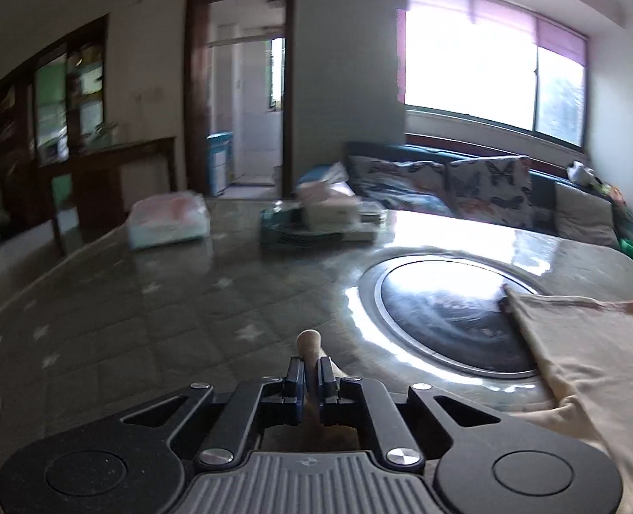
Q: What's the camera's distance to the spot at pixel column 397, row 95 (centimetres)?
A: 195.9 centimetres
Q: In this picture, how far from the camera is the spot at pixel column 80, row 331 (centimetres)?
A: 25.0 centimetres
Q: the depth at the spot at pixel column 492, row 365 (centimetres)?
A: 24.1 centimetres
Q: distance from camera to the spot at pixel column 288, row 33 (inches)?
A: 72.7 inches
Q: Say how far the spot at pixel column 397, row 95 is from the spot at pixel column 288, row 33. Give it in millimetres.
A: 876 millimetres
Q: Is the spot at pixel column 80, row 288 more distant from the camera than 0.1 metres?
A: yes
